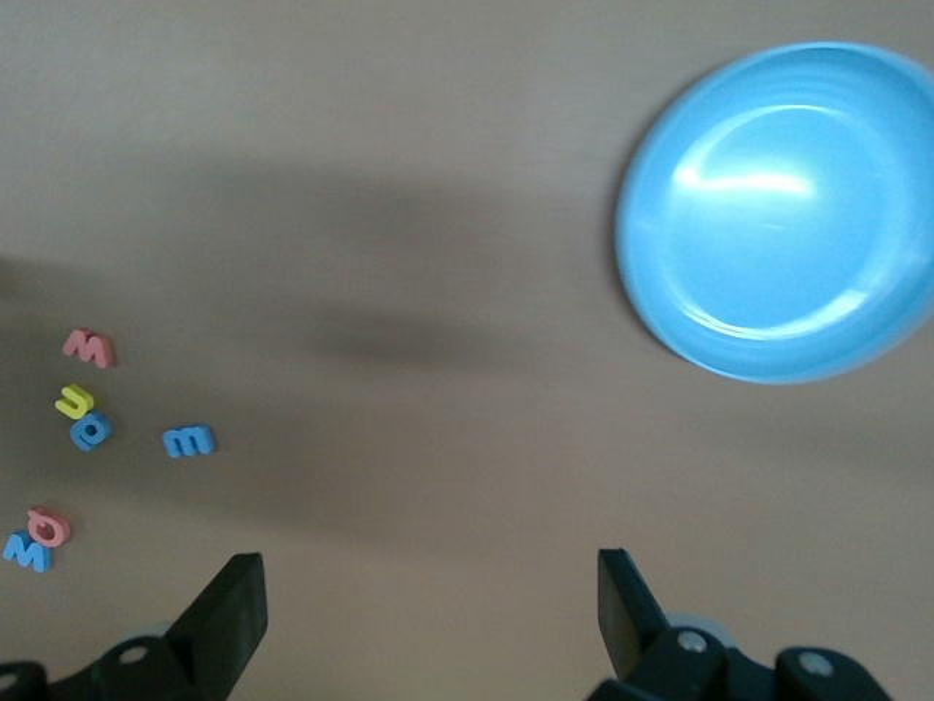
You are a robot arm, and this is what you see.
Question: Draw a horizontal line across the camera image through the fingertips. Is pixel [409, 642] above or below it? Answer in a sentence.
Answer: In the camera image, pixel [409, 642] is below the fingertips.

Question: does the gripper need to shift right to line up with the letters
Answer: no

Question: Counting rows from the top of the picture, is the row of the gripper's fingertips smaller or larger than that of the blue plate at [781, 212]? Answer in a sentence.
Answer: The row number is larger for the gripper's fingertips.

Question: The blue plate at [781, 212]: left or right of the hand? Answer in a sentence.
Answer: To reach the blue plate, the hand has to go right.

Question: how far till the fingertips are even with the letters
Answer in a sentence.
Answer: Measured along the approach axis, the fingertips are short of the letters by 28.3 cm.

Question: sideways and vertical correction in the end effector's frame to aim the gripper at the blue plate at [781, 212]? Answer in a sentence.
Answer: The alignment correction needed for the blue plate at [781, 212] in the gripper's frame is 20.7 cm to the right and 12.5 cm up.

